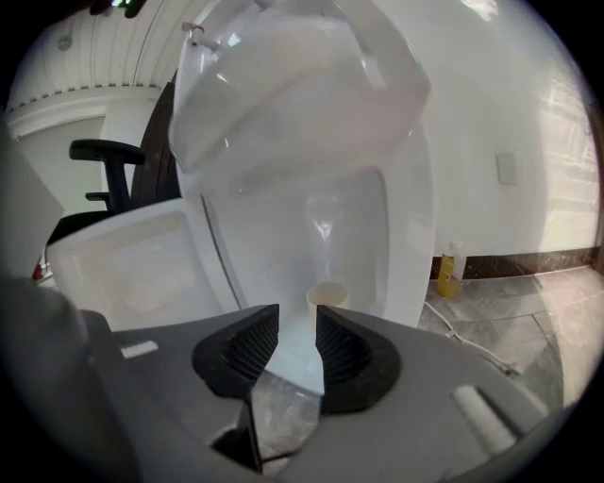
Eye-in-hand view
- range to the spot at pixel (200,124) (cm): 14.8
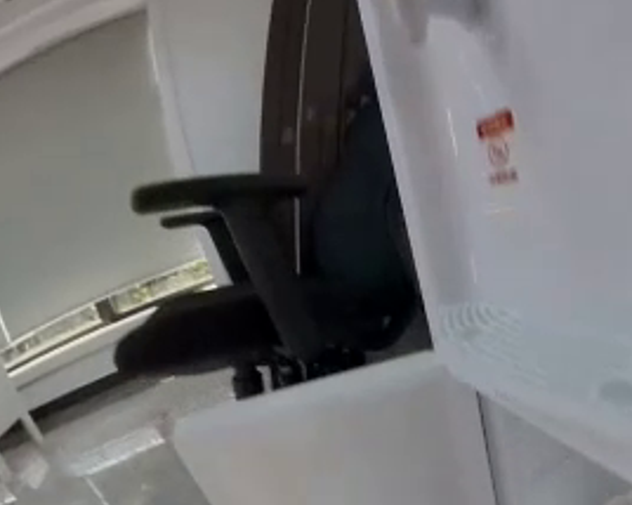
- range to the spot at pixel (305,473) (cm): 31.2
